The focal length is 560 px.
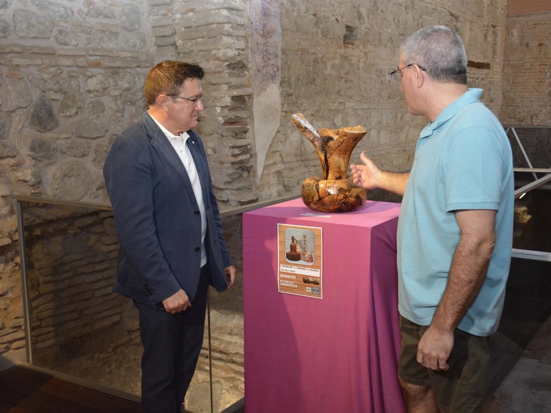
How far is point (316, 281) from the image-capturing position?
2.20m

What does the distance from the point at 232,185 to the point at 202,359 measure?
2.07 metres

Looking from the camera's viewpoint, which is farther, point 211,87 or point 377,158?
point 377,158

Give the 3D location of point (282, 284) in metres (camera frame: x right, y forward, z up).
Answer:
(0.03, 2.30, -0.32)

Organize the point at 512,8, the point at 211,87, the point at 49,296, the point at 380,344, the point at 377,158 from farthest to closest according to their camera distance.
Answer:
the point at 512,8, the point at 377,158, the point at 211,87, the point at 49,296, the point at 380,344

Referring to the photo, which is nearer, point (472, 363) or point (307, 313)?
point (472, 363)

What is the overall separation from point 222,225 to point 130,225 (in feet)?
2.73

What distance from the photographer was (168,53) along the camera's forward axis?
4.55 metres

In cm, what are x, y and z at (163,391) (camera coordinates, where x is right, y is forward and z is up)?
(-46, 228, -75)

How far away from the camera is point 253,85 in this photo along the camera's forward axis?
4583 millimetres

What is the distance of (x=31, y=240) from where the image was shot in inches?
134

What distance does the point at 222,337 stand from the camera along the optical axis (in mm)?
2803

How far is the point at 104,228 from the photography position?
3.13 meters

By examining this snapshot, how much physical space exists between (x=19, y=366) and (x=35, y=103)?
1.69m

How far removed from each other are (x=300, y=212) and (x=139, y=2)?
9.76ft

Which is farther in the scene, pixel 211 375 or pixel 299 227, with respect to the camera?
pixel 211 375

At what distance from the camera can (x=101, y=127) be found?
4.24 meters

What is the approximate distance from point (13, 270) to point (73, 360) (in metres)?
0.71

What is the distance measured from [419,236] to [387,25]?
5.53 metres

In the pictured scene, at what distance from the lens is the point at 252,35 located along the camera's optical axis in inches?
178

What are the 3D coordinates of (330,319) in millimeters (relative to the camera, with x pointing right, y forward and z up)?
(216, 2203, -449)

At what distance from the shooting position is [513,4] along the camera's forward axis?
1227 cm

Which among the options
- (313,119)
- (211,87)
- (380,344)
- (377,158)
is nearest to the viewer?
(380,344)
